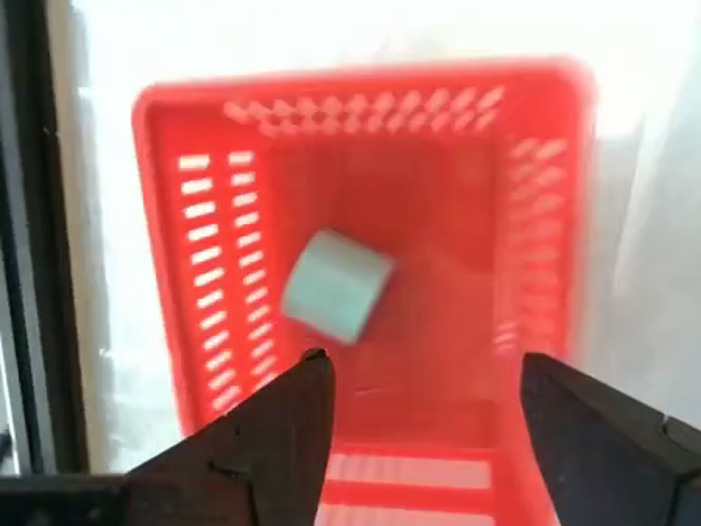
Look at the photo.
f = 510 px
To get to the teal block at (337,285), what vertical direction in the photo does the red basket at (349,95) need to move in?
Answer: Down.
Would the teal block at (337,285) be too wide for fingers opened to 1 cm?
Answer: Yes.
